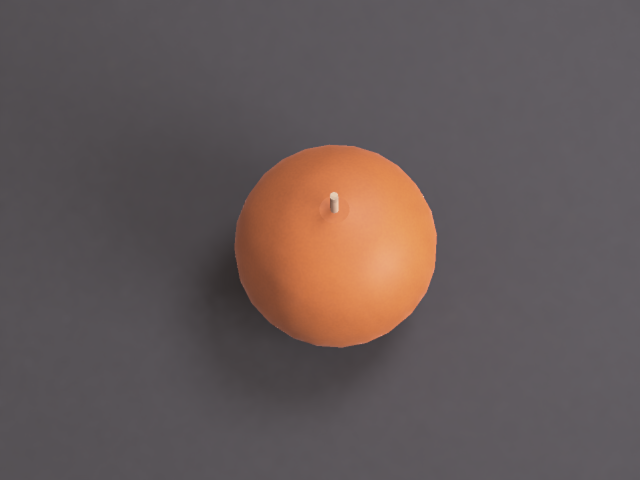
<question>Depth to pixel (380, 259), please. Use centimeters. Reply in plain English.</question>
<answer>Pixel (380, 259) sits 69.5 cm from the camera.</answer>
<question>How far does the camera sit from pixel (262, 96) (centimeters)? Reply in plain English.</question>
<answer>The z-distance from the camera to pixel (262, 96) is 77.5 cm.</answer>
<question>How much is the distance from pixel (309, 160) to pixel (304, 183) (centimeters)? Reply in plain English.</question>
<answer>The vector from pixel (309, 160) to pixel (304, 183) has a length of 1.0 cm.</answer>
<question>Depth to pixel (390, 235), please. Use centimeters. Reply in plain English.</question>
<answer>The camera is separated from pixel (390, 235) by 69.7 cm.</answer>
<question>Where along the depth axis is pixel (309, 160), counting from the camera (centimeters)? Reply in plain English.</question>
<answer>Pixel (309, 160) appears at a camera distance of 70.8 cm.</answer>
